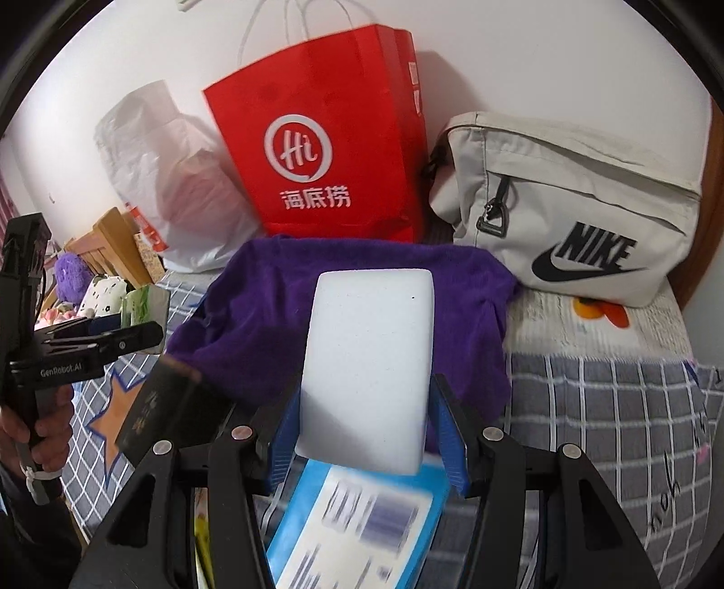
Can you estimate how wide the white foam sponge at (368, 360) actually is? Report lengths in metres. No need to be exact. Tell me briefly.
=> roughly 0.05 m
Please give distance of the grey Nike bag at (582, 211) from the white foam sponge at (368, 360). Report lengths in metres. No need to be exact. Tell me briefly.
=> ~0.24 m
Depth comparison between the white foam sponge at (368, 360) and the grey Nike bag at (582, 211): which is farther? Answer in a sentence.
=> The grey Nike bag sits farther back.
